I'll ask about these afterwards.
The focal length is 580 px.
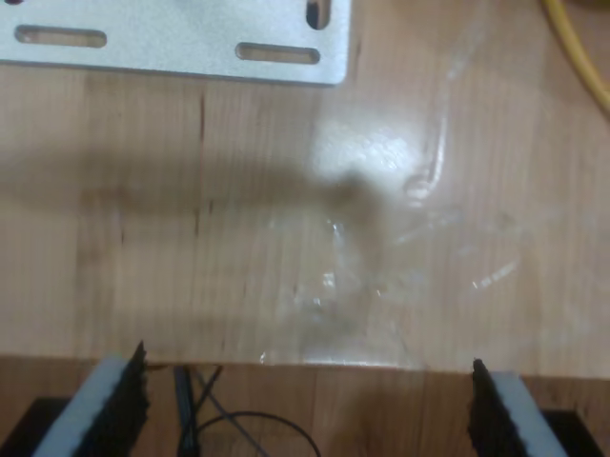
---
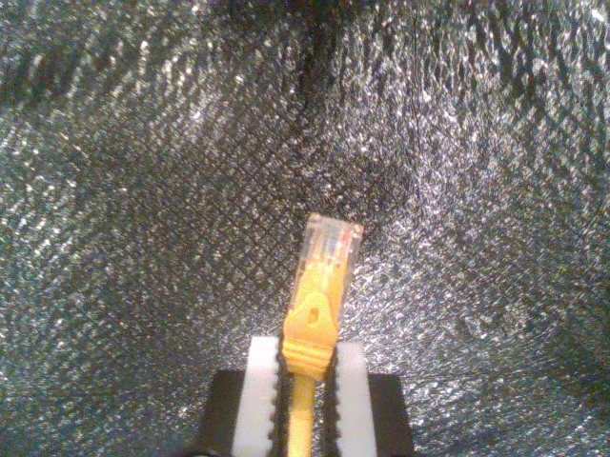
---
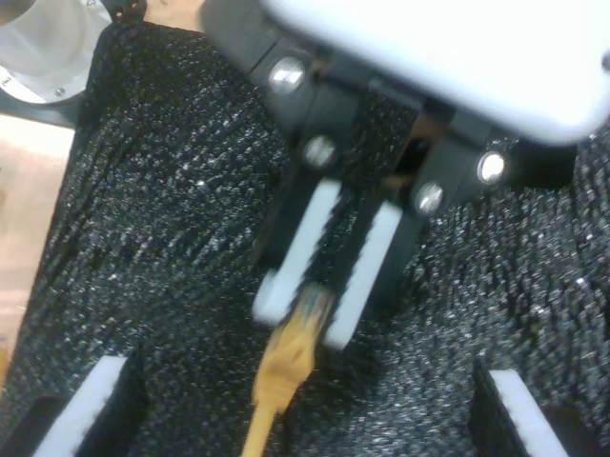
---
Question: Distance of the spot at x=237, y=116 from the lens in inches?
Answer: 17.9 inches.

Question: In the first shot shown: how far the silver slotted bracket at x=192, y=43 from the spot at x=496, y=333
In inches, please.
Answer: 6.6 inches.

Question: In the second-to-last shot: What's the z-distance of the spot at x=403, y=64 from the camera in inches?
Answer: 12.2 inches.

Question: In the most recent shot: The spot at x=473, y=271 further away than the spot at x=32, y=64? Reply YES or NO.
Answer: NO.

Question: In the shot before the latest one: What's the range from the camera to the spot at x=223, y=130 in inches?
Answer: 12.9 inches.

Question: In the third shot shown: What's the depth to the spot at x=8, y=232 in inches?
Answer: 21.8 inches.

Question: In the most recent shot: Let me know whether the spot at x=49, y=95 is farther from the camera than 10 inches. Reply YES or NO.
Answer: YES.

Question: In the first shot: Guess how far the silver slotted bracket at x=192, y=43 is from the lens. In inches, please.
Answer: 8.4 inches.

